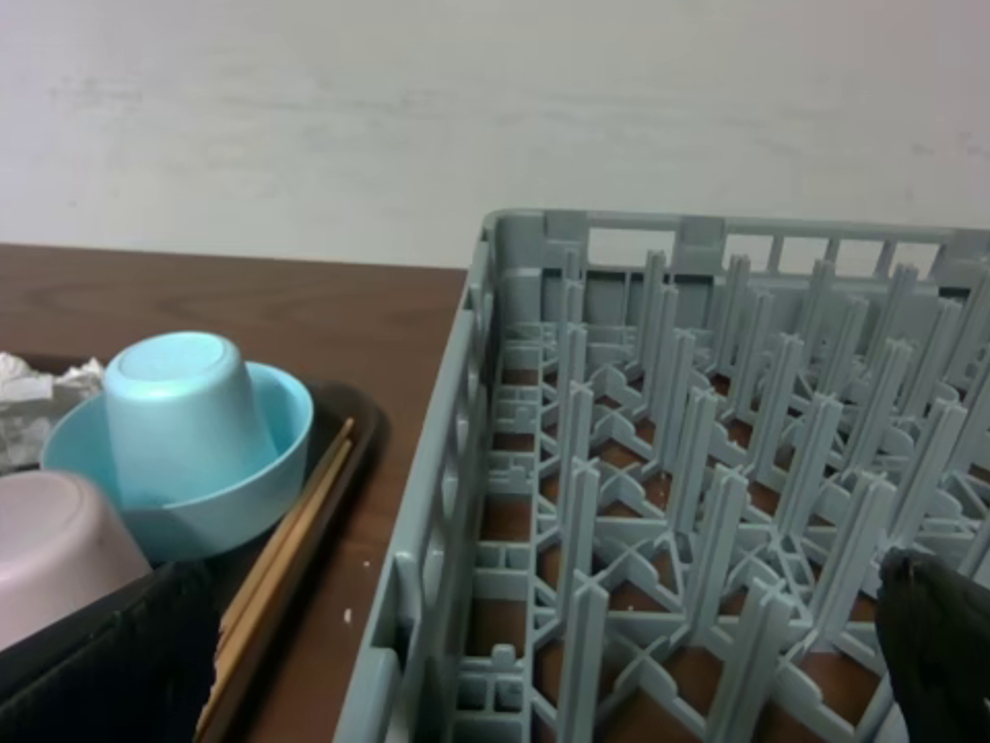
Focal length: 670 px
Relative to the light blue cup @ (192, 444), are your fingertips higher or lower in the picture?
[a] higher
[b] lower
b
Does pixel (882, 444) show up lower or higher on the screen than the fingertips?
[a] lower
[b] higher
b
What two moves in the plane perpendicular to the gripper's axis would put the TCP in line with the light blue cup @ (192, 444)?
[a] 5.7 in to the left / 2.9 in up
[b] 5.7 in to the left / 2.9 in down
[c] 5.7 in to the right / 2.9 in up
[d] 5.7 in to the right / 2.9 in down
b
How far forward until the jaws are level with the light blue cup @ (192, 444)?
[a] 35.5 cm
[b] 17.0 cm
b
